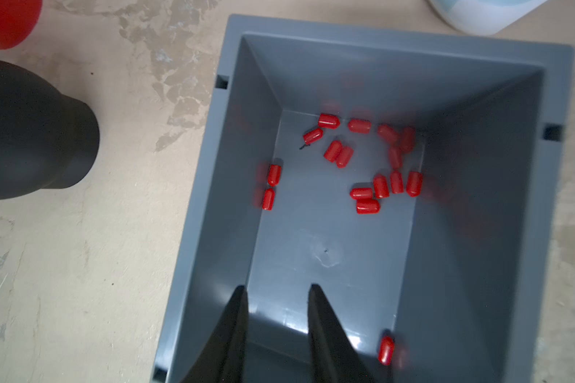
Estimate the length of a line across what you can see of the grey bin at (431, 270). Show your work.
Physical size ≈ 15.7 cm
Edge pixels: (190, 197), (549, 230)
Size in the image = √((549 − 190)² + (230 − 197)²) = 361 px
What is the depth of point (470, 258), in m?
0.127
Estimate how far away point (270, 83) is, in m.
0.187
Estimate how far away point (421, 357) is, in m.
0.156
